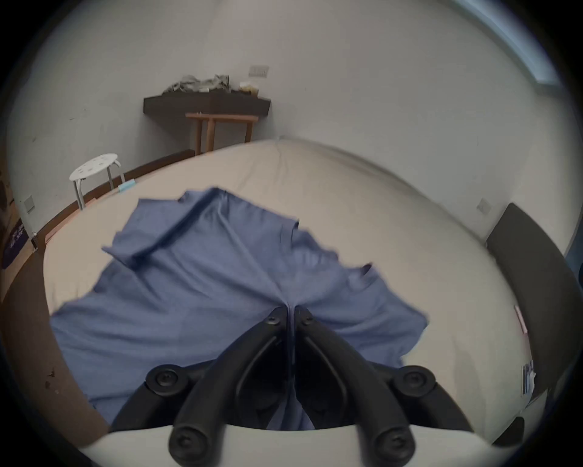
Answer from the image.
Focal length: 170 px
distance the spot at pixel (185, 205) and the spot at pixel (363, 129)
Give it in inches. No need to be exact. 49 inches.
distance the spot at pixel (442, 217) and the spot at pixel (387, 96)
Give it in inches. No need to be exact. 38 inches.
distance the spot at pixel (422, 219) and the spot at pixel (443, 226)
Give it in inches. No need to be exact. 11 inches.
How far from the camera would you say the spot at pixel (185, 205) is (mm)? 263 millimeters.
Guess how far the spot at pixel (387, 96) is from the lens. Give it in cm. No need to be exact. 82 centimeters.
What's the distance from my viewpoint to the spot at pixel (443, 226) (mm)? 804 millimeters.
